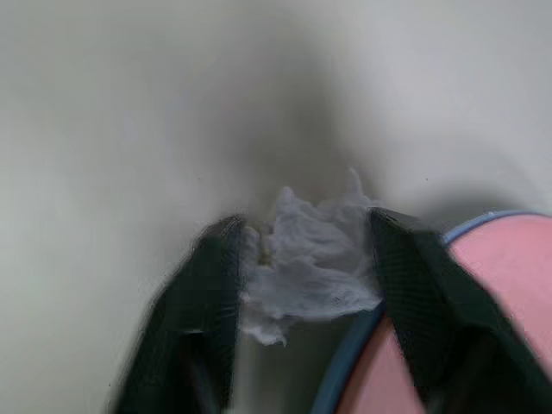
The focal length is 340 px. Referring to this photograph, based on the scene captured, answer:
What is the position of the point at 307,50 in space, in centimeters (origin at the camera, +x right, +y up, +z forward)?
(1.4, 5.8, 12.5)

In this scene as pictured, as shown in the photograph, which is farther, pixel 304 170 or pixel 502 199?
pixel 502 199

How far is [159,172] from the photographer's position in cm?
10.0

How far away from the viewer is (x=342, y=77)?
13.1 centimetres

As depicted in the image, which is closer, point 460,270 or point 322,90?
point 460,270

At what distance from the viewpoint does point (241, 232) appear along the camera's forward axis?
0.10 meters

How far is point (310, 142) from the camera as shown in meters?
0.12

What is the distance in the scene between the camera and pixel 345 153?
12.6cm

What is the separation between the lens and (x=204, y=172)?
104 mm

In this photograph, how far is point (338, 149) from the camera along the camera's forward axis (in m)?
0.12

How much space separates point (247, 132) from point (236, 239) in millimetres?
38

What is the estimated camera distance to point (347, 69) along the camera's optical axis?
13.2 centimetres

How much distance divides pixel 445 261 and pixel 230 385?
5.3 cm

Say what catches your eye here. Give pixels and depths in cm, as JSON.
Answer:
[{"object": "crumpled white tissue", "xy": [314, 266], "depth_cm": 9.5}]

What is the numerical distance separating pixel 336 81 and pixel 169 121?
0.07 metres

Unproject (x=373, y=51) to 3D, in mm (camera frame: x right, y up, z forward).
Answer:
(43, 64, 139)

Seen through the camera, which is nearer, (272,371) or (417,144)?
(272,371)

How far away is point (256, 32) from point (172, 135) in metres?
0.05
